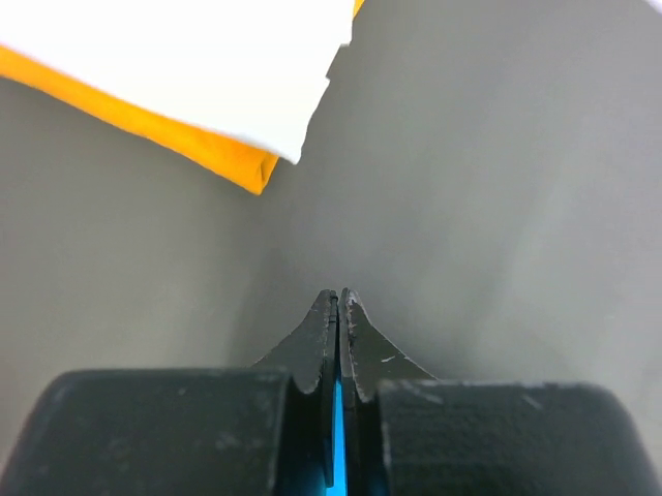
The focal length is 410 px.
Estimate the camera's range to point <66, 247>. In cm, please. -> I'd say 19.0cm.
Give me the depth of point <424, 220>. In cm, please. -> It's roughly 22.6cm from the lens.
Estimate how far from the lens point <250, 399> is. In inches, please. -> Maybe 1.3in.
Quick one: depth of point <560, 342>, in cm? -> Looks like 24.7cm.
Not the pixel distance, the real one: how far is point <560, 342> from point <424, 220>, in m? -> About 0.117m.
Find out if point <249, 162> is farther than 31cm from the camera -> no
